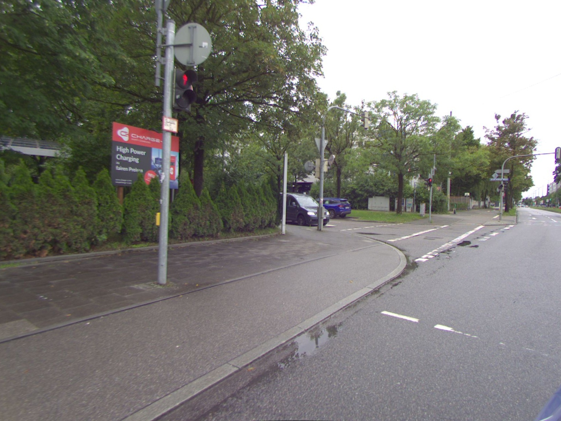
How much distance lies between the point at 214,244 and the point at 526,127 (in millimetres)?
51224

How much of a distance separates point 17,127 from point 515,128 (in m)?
53.8

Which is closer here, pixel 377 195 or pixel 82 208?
pixel 82 208

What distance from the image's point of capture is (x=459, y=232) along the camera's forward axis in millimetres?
16601

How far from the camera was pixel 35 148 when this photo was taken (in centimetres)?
1553

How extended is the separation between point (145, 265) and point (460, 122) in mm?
26431

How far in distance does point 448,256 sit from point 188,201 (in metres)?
7.06

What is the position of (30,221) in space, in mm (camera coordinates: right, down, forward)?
(-4146, 182, 5996)

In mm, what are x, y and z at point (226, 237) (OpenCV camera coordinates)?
(-1507, 735, 9843)

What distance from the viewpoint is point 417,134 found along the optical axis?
973 inches

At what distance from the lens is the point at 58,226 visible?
6.38 m

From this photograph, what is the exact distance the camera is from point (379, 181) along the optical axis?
135ft

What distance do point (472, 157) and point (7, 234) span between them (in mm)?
30190

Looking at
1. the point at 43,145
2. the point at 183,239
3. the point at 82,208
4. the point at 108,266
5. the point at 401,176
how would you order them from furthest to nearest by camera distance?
the point at 401,176
the point at 43,145
the point at 183,239
the point at 82,208
the point at 108,266

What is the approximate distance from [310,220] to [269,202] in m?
7.85

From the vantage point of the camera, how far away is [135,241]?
782cm

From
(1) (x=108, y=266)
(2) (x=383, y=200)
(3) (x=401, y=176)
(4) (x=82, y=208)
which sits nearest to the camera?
(1) (x=108, y=266)

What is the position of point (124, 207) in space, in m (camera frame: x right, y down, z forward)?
(-3.29, -0.06, 7.54)

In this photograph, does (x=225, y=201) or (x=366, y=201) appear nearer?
(x=225, y=201)

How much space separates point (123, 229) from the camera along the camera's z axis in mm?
7660

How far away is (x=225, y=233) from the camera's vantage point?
997 centimetres

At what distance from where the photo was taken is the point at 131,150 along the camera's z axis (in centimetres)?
859

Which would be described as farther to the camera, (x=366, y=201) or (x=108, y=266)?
(x=366, y=201)
